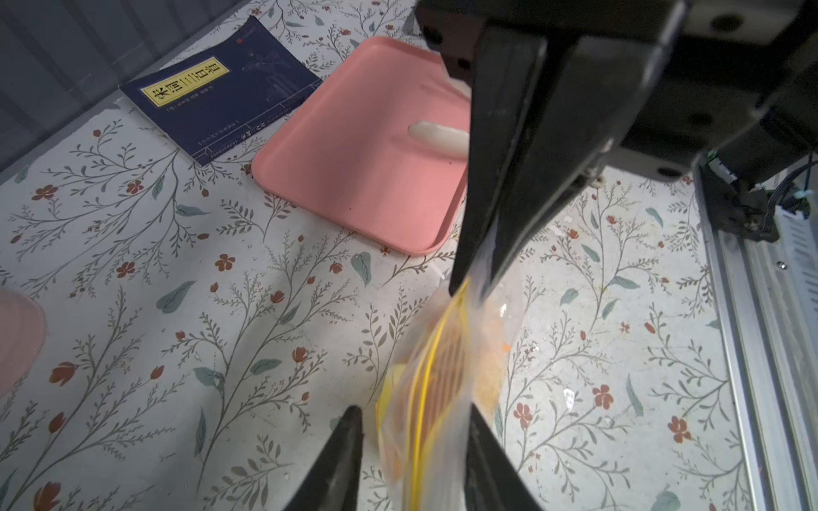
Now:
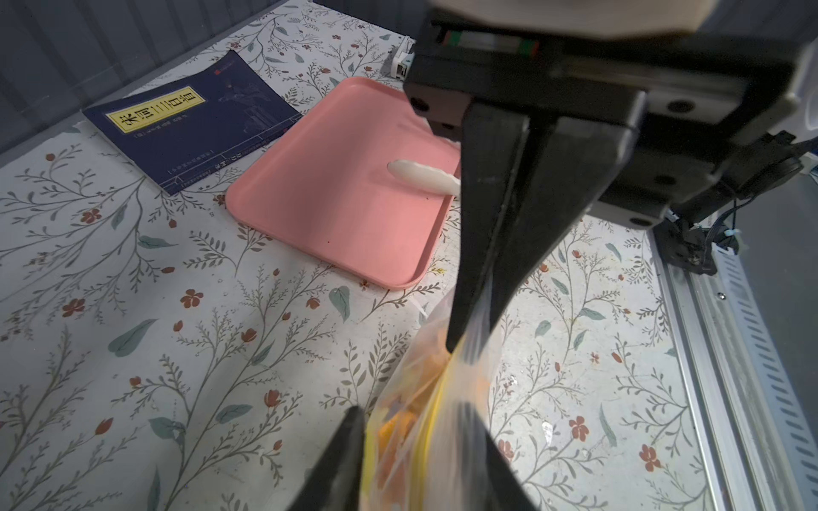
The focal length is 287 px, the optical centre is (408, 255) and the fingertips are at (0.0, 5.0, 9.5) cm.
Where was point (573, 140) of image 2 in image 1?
[594, 62]
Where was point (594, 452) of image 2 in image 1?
[617, 420]
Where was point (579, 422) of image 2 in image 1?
[603, 390]
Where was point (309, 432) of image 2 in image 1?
[333, 385]
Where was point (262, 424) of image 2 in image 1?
[291, 377]
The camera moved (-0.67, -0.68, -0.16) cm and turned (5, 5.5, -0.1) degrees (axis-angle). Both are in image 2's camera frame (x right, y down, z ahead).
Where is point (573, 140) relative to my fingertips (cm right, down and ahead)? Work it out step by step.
In image 1: (594, 62)
Lens distortion: small, but non-square pixels can throw off triangulation
Estimated depth ≈ 8.0 cm
Right of the camera ≈ 4.6 cm
Down from the camera ≈ -3.0 cm
From the fingertips = (right, down, depth) − fingertips = (4.6, -3.0, 8.0) − (0.0, 5.0, 9.5) = (4.6, -8.0, -1.5) cm
Between the fingers? no
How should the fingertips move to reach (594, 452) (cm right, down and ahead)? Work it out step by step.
In image 1: (617, 420)
Lens distortion: small
With the camera's turn undone = (617, 420) rotated by (-5, -5.5, 0.1) degrees = (587, 443)
Shift in y = 443 − 452 = -9 px, too small to triangulate
Estimated depth ≈ 23.8 cm
Right of the camera ≈ 15.4 cm
Down from the camera ≈ 15.3 cm
From the fingertips = (right, down, depth) − fingertips = (15.4, 15.3, 23.8) − (0.0, 5.0, 9.5) = (15.4, 10.3, 14.3) cm
Between the fingers? no
